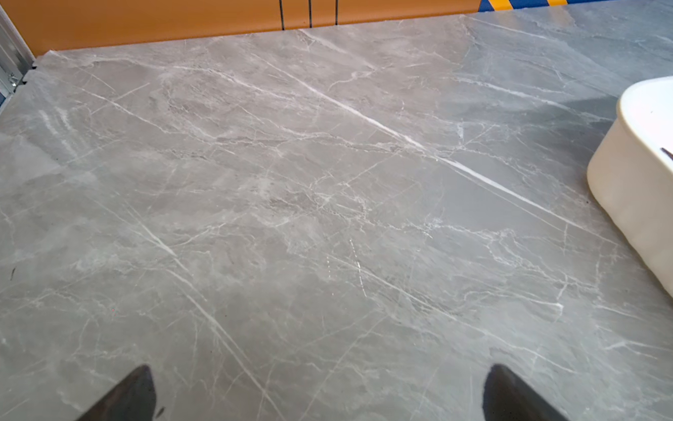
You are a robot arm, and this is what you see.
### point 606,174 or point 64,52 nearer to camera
Point 606,174

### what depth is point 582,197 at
27.0 cm

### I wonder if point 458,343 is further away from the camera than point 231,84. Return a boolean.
False

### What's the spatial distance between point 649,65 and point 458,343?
38.2 cm

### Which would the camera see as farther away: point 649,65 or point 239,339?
Point 649,65

